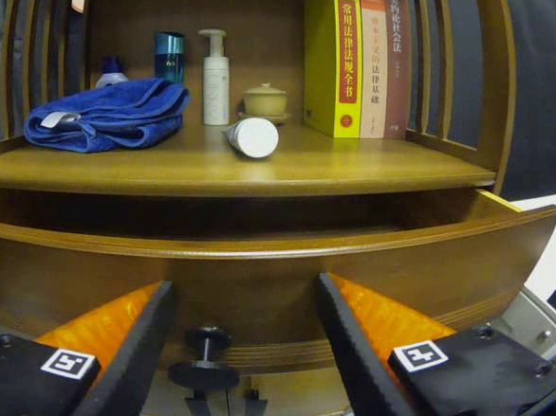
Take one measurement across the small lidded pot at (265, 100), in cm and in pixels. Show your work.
Actual span ≈ 7.6 cm
Edges: (242, 96), (287, 107)
Span in the image = √((287 - 242)² + (107 - 96)²) = 46 px
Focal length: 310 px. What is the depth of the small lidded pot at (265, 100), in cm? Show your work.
Distance from the camera = focal length · actual span / span in the image = 310 · 7.6 / 46 = 51.2 cm
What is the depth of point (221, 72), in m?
0.51
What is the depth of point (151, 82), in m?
0.37
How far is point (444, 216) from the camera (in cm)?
28.1
